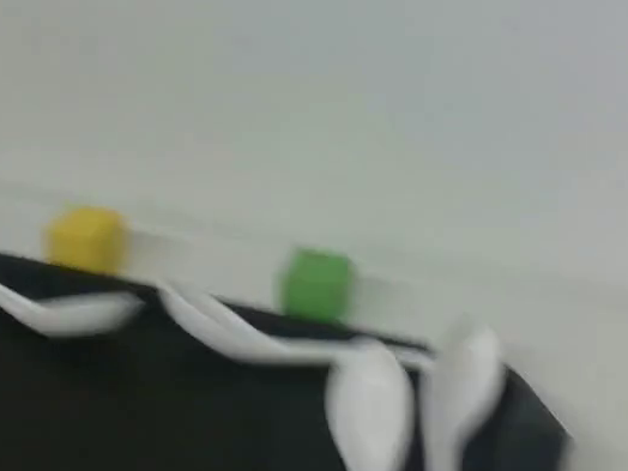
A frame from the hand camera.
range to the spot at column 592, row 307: 25 in.
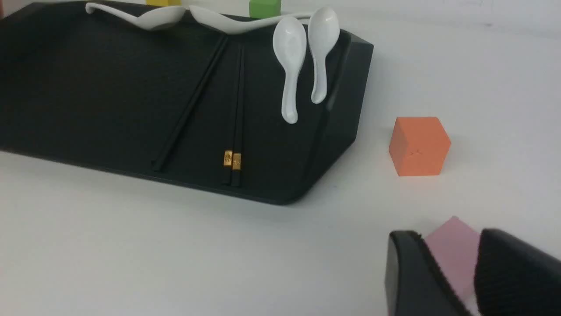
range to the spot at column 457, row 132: 14 in.
